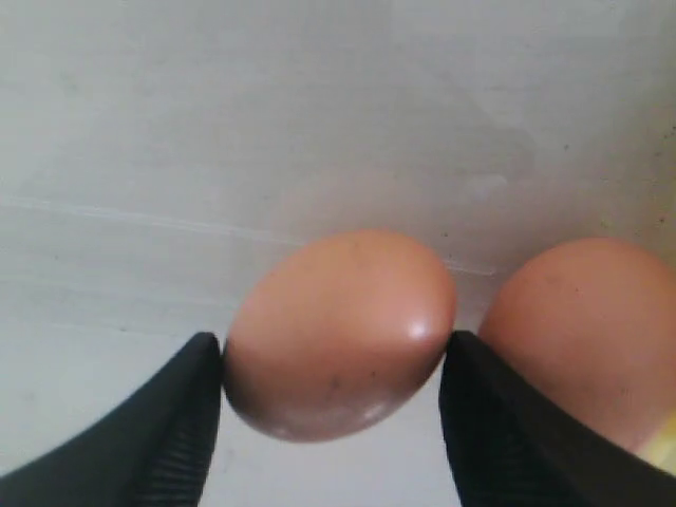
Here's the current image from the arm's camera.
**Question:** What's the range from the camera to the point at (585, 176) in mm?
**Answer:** about 126 millimeters

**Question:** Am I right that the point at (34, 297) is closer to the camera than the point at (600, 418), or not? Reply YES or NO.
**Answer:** NO

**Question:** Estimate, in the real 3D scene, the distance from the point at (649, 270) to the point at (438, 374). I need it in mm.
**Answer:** about 49 millimeters

